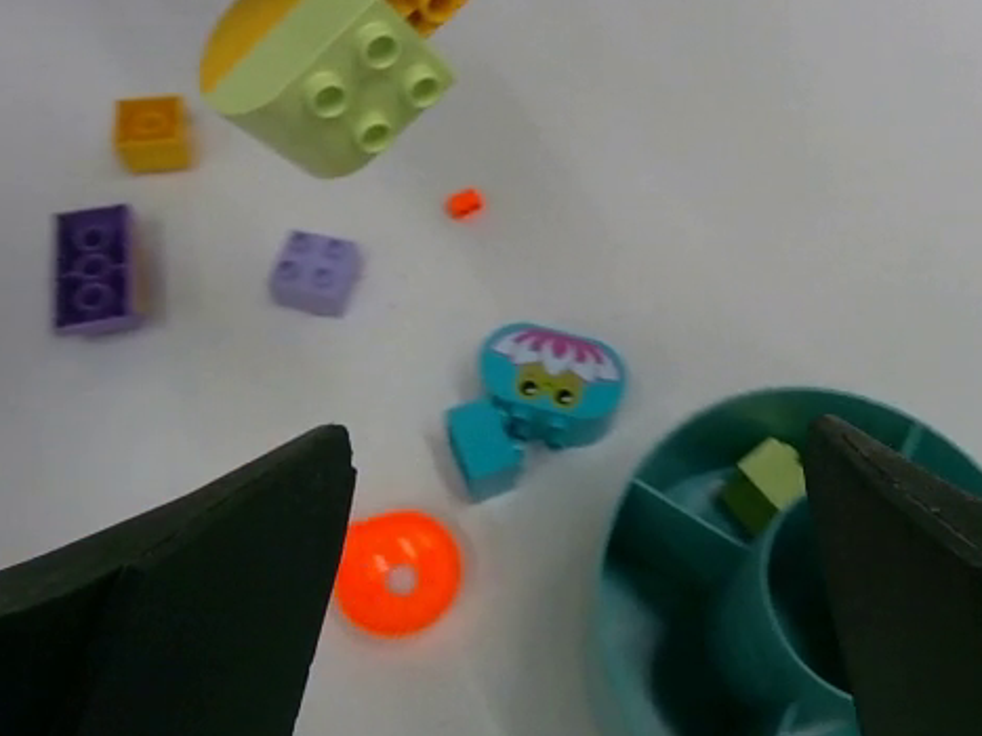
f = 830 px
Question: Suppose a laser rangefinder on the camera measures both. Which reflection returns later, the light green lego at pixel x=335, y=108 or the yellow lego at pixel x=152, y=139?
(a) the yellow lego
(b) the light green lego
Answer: a

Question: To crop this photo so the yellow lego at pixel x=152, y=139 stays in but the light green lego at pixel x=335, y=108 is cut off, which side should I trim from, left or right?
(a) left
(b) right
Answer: b

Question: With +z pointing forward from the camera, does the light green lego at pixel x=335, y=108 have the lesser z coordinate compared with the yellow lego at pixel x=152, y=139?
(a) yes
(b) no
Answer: a

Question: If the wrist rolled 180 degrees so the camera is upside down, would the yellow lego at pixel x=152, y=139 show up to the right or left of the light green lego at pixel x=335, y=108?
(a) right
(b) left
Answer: a

